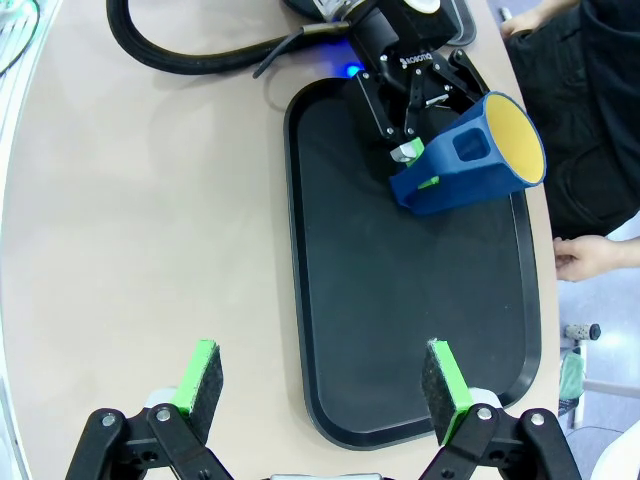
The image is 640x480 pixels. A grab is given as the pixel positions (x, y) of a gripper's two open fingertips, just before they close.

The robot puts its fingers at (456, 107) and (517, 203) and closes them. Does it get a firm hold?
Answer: Yes

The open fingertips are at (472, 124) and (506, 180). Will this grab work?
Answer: No

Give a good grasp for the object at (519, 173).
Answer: [[458, 105], [516, 202]]

